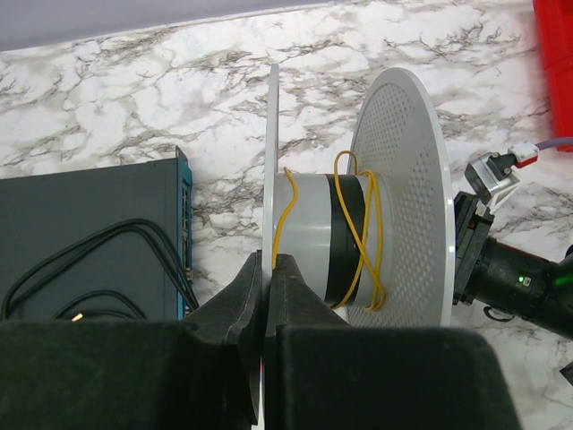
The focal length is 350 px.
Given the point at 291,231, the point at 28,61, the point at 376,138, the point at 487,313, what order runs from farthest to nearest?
the point at 28,61 > the point at 487,313 > the point at 376,138 > the point at 291,231

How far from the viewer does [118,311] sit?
408 millimetres

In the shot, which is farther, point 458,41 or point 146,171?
point 458,41

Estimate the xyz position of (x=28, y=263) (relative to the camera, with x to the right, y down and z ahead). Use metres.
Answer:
(-0.324, 0.055, 0.431)

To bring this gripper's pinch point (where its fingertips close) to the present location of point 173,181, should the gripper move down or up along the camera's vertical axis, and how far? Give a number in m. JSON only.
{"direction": "up", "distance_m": 0.067}

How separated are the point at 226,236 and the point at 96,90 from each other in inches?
12.84

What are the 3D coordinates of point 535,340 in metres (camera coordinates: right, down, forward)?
(0.290, 0.143, 0.407)

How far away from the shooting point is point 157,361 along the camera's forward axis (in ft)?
0.108

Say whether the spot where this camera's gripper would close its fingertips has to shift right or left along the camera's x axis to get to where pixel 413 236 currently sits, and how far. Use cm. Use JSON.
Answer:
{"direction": "right", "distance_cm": 5.9}

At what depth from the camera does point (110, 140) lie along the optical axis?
52.3cm

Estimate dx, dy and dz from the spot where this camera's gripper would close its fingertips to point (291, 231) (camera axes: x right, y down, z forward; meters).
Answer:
(0.008, -0.013, 0.021)

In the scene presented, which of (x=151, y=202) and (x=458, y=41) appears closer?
(x=151, y=202)

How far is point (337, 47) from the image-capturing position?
535 millimetres

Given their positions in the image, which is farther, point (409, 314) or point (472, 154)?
point (472, 154)

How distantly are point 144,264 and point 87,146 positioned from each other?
0.232 meters

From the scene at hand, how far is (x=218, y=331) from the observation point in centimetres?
7.1

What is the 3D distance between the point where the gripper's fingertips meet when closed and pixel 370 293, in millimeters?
61

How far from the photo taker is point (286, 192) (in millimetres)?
170

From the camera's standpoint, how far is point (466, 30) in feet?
1.723

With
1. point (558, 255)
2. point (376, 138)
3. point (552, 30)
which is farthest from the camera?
point (552, 30)

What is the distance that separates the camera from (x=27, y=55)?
0.579m

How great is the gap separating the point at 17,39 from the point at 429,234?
2.415ft

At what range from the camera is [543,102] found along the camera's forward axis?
485 mm

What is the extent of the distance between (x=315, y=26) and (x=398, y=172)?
476 millimetres

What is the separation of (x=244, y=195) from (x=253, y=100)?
0.490 ft

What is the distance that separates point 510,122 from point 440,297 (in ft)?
1.528

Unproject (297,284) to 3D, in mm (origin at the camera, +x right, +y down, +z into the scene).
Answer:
(3, 19, 105)
